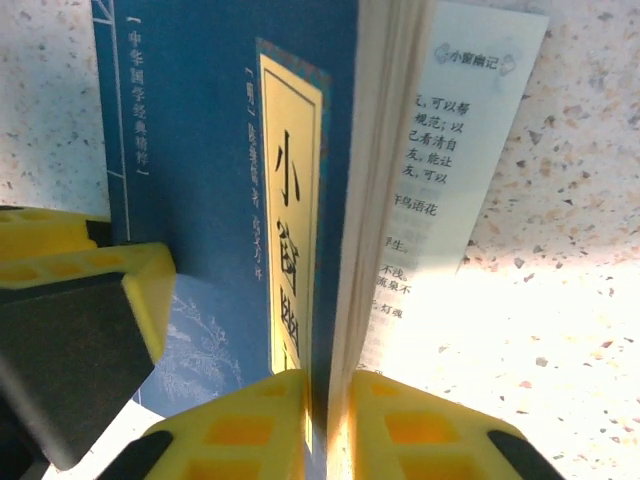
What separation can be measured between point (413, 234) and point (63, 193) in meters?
0.15

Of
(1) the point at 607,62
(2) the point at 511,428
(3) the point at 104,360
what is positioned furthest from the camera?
(3) the point at 104,360

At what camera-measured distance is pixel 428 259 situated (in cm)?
11.9

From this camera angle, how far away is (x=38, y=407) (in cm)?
9.5

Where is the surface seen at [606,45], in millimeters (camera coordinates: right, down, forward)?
(63, -44, 85)

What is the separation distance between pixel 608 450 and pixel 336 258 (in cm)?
11.4

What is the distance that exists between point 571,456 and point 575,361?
0.123 feet

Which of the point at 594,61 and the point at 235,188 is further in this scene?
the point at 235,188

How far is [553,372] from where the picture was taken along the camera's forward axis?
0.387 ft

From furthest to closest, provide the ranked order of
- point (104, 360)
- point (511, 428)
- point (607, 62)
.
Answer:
point (104, 360), point (607, 62), point (511, 428)

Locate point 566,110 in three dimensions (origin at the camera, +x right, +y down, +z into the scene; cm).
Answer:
(5.8, -3.2, 9.2)

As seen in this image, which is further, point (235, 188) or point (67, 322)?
point (235, 188)

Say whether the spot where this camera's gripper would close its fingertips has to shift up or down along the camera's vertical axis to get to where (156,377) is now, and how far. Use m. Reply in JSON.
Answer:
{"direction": "down", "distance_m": 0.027}

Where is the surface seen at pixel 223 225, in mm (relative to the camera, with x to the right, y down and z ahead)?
(-33, -6, 131)

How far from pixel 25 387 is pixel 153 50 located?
98 mm

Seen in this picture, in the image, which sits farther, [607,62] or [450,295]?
[450,295]

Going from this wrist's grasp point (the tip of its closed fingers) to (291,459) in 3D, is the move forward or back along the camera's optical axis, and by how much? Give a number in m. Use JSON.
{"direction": "back", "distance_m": 0.036}

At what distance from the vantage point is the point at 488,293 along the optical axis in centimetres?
11.6

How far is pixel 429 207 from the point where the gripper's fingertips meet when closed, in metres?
0.06

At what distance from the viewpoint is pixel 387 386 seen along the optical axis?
0.261 ft

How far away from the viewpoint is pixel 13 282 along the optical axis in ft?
0.31

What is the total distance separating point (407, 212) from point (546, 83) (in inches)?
1.83

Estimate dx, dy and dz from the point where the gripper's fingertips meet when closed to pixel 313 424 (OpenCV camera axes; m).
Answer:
(-0.003, 0.009, 0.001)

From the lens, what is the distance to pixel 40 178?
0.17 metres

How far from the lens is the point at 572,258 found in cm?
10.4

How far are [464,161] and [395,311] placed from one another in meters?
0.05

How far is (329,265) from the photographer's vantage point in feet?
0.26
